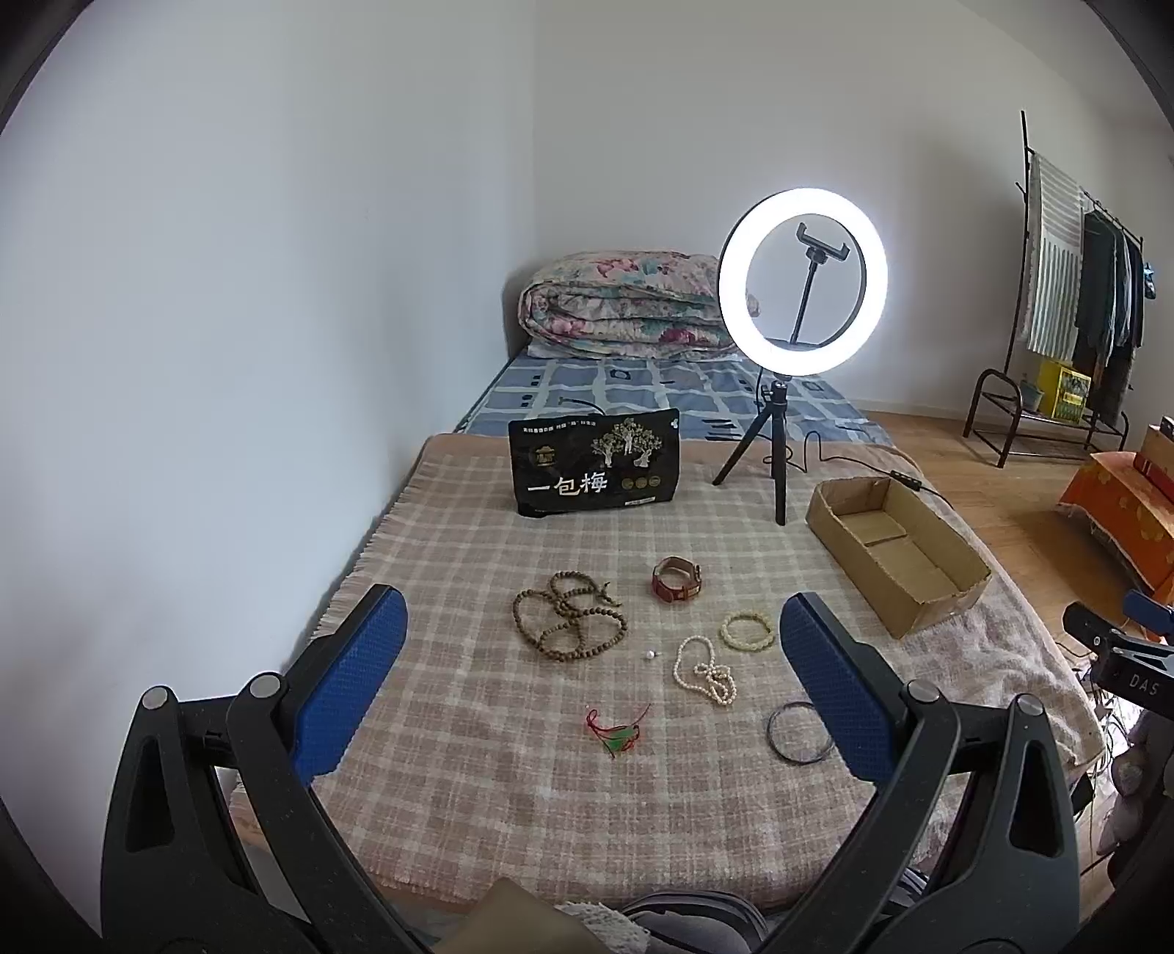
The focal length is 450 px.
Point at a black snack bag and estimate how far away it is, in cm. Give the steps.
Location: (577, 461)
Edge pixels: (512, 469), (679, 454)
Apparent size = √((679 - 512)² + (469 - 454)²) = 168 px
Actual size ≈ 23.5 cm
Depth = focal length · actual size / apparent size = 450 · 23.5 / 168 = 62.9 cm
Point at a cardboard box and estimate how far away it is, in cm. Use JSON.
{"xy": [910, 564], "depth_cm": 50.2}
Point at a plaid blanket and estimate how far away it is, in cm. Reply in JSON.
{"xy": [475, 773], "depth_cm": 31.0}
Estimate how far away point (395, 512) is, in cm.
62.8
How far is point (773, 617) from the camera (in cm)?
45.7
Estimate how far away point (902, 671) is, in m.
0.362
